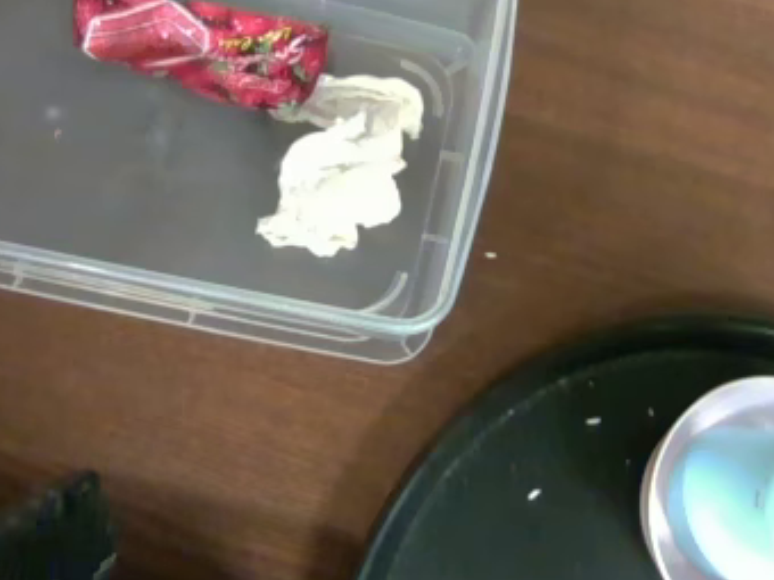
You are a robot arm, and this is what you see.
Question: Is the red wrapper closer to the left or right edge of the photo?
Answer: Left

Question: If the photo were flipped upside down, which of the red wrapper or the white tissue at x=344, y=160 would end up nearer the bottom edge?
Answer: The red wrapper

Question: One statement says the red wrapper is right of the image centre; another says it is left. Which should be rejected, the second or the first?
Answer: The first

